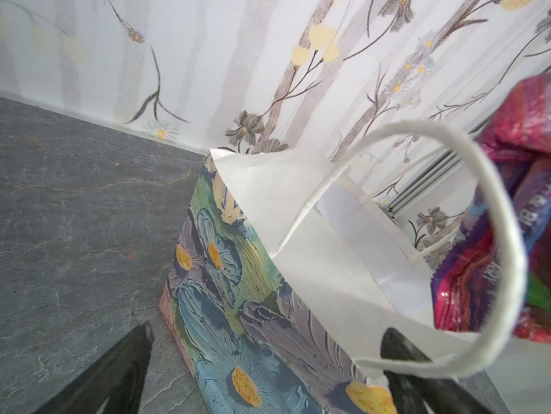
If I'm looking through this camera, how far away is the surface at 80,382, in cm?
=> 6.3
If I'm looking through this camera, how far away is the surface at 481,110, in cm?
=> 72.7
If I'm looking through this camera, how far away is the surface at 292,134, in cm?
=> 63.2
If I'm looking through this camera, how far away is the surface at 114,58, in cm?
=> 41.8
